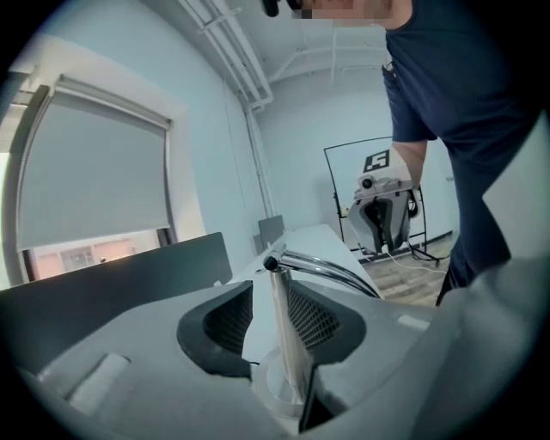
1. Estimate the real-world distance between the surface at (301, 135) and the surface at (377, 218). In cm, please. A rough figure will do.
About 216 centimeters
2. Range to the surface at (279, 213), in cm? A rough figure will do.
About 194 centimeters
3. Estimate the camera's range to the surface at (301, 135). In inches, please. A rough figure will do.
About 73 inches
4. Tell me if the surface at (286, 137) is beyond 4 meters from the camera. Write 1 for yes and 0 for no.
0
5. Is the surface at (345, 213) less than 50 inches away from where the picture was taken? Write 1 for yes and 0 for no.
0
